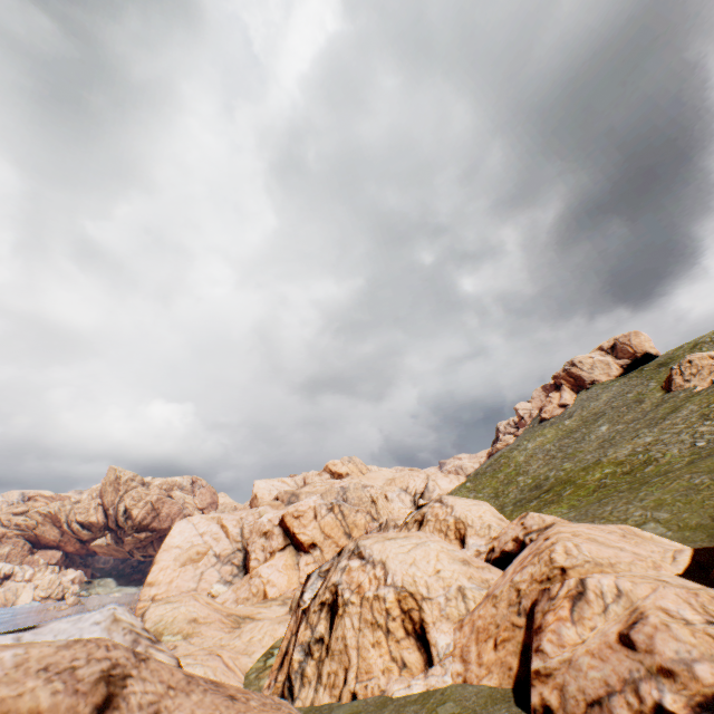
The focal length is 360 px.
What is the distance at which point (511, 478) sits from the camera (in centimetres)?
7038

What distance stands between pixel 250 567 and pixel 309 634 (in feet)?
185

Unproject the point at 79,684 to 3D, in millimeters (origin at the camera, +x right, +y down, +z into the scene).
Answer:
(-5090, 6012, 6555)

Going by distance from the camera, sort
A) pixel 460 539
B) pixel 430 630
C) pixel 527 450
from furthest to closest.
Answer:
pixel 527 450, pixel 460 539, pixel 430 630

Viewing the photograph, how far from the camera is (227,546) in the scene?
73.1 meters

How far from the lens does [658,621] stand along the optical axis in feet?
24.5

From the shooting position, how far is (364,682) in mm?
14352

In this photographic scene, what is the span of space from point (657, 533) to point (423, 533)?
1261cm

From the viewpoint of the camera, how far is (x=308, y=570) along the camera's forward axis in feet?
203

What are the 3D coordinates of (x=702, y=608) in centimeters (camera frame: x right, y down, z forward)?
(761, 555, 787)

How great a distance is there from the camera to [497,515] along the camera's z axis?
102 feet

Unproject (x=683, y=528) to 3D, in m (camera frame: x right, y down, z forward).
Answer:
(17.17, 9.01, 18.78)

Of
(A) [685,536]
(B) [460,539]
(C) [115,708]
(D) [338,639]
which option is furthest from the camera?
(B) [460,539]

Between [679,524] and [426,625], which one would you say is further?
[679,524]

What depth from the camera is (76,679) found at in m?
6.62

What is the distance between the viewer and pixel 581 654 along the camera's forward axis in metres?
8.41

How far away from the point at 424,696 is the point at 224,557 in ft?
238

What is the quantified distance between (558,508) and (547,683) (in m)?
35.1

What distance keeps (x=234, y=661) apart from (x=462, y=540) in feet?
57.7

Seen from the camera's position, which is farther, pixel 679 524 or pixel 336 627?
pixel 679 524

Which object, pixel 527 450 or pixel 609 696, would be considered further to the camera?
pixel 527 450

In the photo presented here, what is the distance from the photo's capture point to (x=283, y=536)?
68250 mm

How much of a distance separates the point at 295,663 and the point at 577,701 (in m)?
13.8
